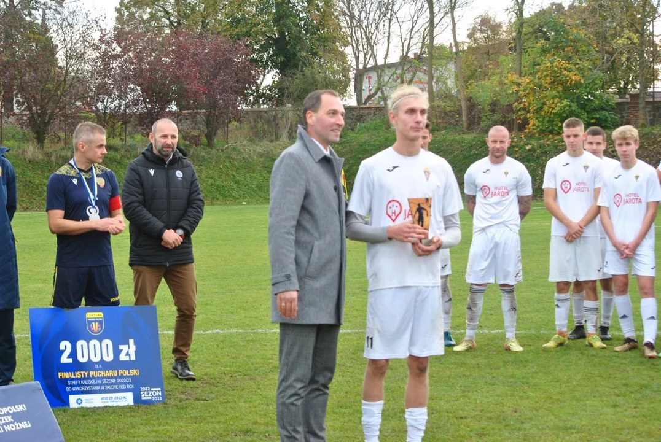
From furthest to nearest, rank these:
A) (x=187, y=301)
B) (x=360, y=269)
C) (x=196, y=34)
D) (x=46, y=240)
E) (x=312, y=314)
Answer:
(x=196, y=34) → (x=46, y=240) → (x=360, y=269) → (x=187, y=301) → (x=312, y=314)

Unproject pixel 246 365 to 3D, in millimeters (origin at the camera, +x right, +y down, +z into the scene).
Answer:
(-783, 1352, 7137)

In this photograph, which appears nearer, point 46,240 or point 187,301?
point 187,301

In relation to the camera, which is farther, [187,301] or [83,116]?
[83,116]

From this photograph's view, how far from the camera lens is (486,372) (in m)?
6.77

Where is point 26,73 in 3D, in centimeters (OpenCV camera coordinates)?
(-1271, -616, 3197)

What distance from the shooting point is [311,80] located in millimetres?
40406

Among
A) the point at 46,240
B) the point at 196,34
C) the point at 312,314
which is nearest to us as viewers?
the point at 312,314

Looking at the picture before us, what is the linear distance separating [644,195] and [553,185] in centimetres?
96

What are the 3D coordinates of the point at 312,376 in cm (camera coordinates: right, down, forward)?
(-10, 92, 453)

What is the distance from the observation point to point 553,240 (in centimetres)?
801

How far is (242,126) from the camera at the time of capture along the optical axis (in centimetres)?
3922

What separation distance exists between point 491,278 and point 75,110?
2969cm

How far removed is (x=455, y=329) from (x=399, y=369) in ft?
6.61

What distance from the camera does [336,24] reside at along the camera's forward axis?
44.3 meters

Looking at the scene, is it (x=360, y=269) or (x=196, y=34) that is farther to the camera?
(x=196, y=34)

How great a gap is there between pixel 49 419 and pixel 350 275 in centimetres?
843

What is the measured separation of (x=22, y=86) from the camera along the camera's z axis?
105ft

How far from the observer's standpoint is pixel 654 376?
254 inches

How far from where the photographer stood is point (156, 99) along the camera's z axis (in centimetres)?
3553

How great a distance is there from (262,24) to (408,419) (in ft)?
133

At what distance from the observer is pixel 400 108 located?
463 cm

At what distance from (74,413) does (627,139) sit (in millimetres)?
5445
